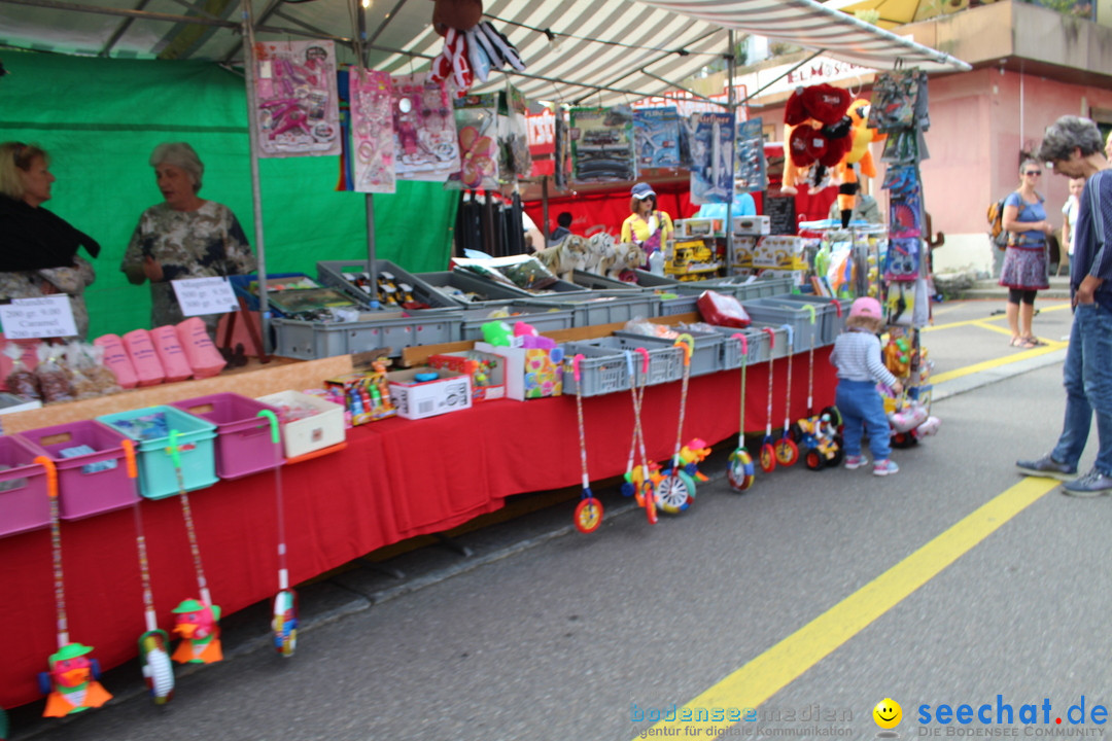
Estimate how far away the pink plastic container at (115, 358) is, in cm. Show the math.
Endpoints: (104, 334), (131, 388)
True size ≈ 27.4 cm
Size in pixels = √((131 − 104)² + (388 − 334)²) = 60 px
Focal length ≈ 800 px
Distance from the camera = focal length × true size / size in pixels = 800 × 27.4 / 60 = 365.3 cm
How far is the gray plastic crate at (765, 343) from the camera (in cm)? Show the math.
Endpoints: (744, 331), (793, 331)
True size ≈ 32.7 cm
Size in pixels = 793 − 744 = 49 px
Distance from the camera = focal length × true size / size in pixels = 800 × 32.7 / 49 = 533.9 cm
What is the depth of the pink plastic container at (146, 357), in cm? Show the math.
Endpoints: (134, 330), (154, 385)
True size ≈ 26.9 cm
Size in pixels = √((154 − 134)² + (385 − 330)²) = 59 px
Distance from the camera = focal length × true size / size in pixels = 800 × 26.9 / 59 = 364.7 cm
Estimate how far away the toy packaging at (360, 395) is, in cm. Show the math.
Endpoints: (329, 387), (384, 373)
True size ≈ 27.6 cm
Size in pixels = √((384 − 329)² + (387 − 373)²) = 57 px
Distance from the camera = focal length × true size / size in pixels = 800 × 27.6 / 57 = 387.4 cm
